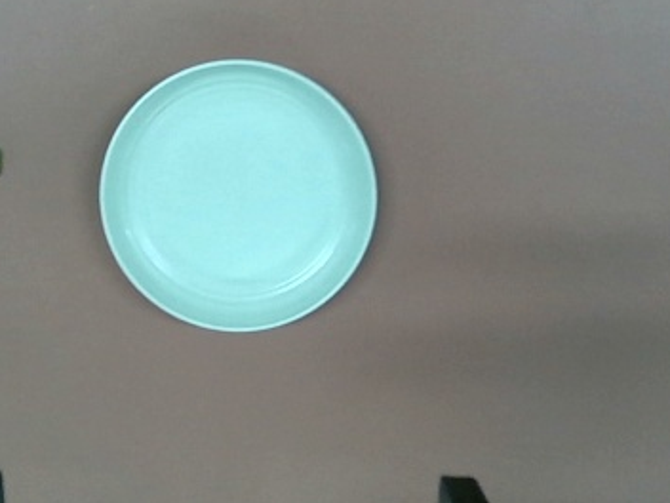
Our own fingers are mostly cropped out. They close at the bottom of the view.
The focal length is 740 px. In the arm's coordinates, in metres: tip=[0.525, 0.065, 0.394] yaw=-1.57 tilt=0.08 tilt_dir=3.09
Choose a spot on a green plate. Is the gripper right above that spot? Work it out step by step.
Green plate: at (236, 195)
Spot straight below the gripper: (259, 201)
Offset right in the image ≈ -0.017 m
Offset up in the image ≈ 0.005 m
Image right, in the arm's axes = (cos(yaw), sin(yaw)) = (cos(-1.57), sin(-1.57)) = (0.001, -1.000)
Image up, in the arm's axes = (-sin(yaw), cos(yaw)) = (1.000, 0.001)
Move = offset right × image right + offset up × image up = -0.017 × (0.001, -1.000) + 0.005 × (1.000, 0.001) = (0.005, 0.017) m
Goal = tip + move = (0.525, 0.065) + (0.005, 0.017) = (0.530, 0.082) m
Length of the move = √(0.005² + 0.017²) = 0.018 m
Lined up (within 0.02 m)? 0.018 < 0.02, so yes
